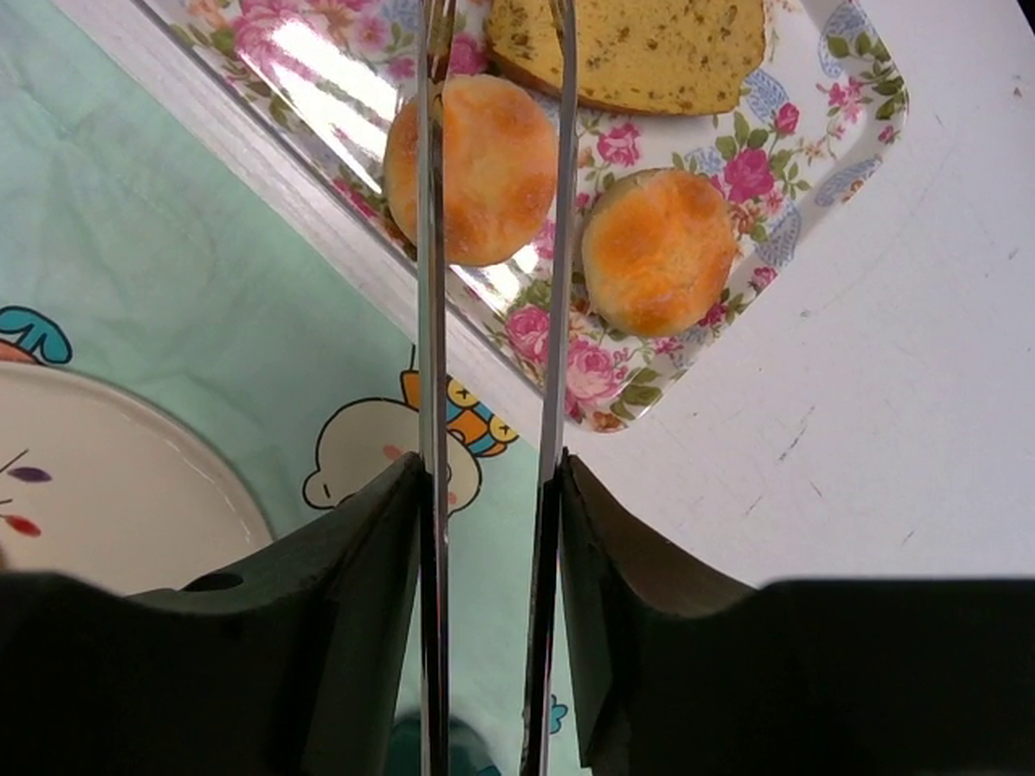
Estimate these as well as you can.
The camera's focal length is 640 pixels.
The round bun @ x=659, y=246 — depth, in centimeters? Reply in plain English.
Measured from the camera, the round bun @ x=659, y=246 is 24.4cm away.
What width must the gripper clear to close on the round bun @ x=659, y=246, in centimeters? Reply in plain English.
Edge to edge, the round bun @ x=659, y=246 spans 6.3cm.
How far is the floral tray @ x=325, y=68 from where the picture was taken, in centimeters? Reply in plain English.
Seen from the camera, the floral tray @ x=325, y=68 lies at a depth of 23.5cm.
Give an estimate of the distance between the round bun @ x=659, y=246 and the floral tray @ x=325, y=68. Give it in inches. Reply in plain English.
Straight-line distance, the round bun @ x=659, y=246 to the floral tray @ x=325, y=68: 5.6in.
